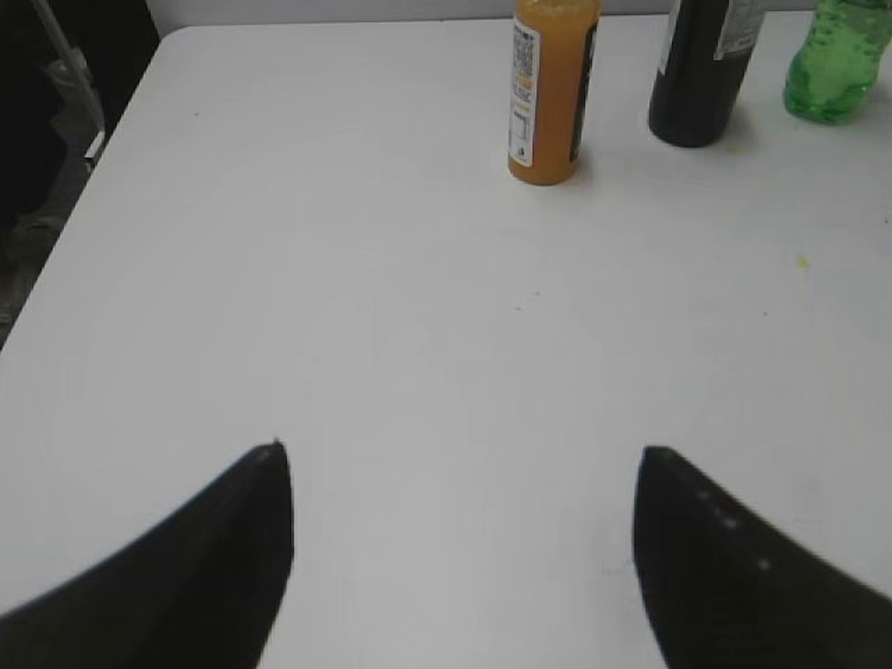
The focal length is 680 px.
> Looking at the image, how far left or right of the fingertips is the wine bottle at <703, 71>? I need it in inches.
Right: 6.7 in.
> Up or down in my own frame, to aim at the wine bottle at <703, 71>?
Up.
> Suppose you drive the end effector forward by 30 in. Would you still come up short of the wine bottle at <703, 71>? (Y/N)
N.
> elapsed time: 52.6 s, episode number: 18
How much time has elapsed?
52.6 s
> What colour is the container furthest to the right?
It is green.
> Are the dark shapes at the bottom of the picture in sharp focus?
No, they look blurry.
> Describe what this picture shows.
A mostly empty white table with three partly visible bottle-like containers at its far edge and two blurry dark gripper fingers in the foreground.
